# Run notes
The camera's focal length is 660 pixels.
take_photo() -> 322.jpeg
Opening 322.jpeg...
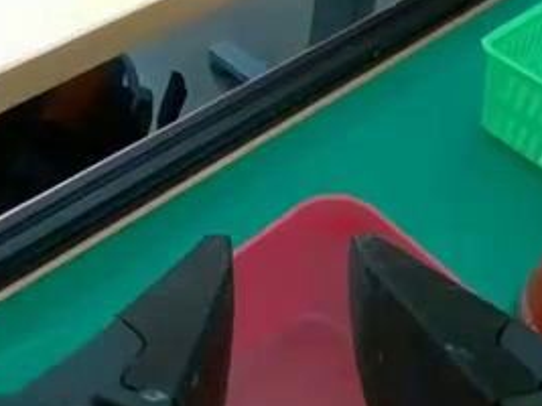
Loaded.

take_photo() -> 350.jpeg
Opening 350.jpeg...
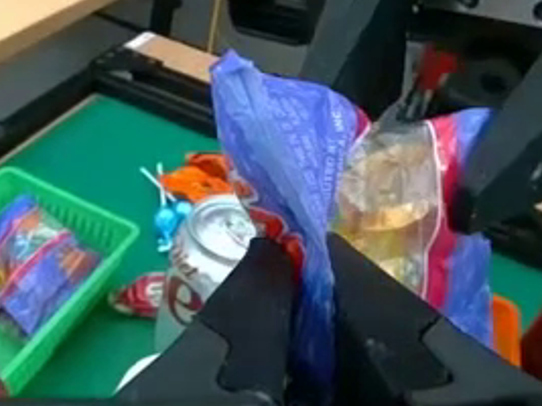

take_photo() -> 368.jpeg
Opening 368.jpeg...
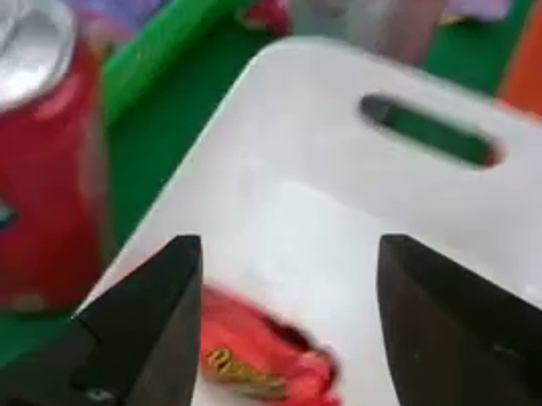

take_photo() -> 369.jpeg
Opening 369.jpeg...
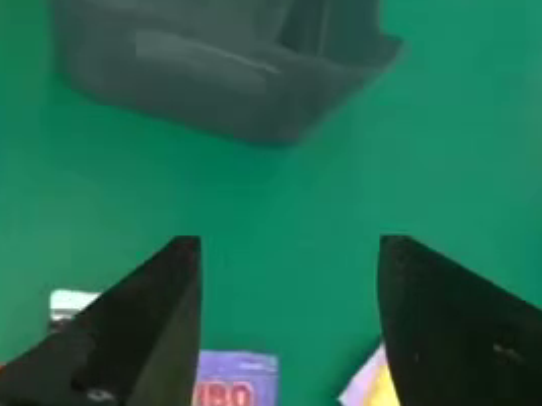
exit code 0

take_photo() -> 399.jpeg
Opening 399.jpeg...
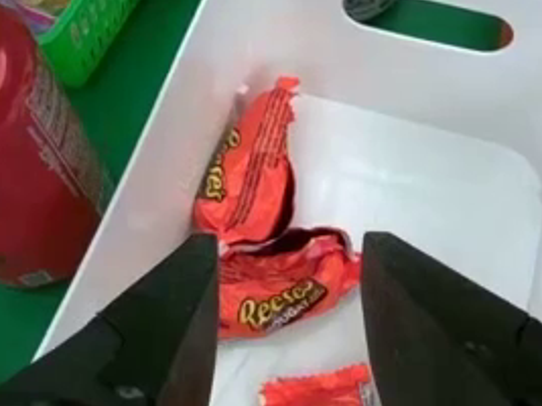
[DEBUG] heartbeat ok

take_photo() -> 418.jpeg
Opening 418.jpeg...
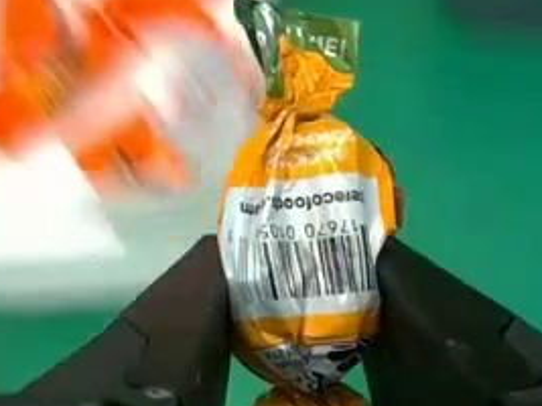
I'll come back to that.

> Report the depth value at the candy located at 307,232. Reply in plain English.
Looks like 8.9 cm.
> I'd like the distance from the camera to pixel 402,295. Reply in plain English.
Looks like 8.4 cm.
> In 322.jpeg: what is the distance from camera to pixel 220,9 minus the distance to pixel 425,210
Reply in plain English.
10.1 cm farther.
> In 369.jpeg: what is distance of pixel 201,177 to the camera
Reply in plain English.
The camera is 28.8 cm from pixel 201,177.
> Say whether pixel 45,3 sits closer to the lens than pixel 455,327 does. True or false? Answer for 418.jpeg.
false
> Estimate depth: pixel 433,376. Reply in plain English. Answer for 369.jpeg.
Maybe 8.5 cm.
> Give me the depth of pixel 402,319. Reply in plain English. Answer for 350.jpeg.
Pixel 402,319 sits about 7.6 cm away.
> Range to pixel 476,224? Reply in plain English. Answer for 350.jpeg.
Close to 12.2 cm.
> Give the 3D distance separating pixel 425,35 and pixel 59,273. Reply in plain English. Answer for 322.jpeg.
My estimate is 26.2 cm.
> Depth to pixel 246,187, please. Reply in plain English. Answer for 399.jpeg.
Its depth is about 23.9 cm.
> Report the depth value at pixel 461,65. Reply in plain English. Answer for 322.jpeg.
39.7 cm or so.
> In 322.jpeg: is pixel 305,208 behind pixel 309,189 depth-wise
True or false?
false
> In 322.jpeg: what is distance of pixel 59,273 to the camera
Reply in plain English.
Roughly 28.8 cm from the viewpoint.
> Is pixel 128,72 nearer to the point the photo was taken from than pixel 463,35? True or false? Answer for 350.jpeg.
false
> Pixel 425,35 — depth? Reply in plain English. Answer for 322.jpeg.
I'd say 41.0 cm.
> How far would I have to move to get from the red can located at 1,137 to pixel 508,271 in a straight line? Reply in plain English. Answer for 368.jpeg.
~21.2 cm
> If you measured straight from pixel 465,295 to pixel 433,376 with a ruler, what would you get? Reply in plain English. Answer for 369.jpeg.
It's about 1.1 cm.
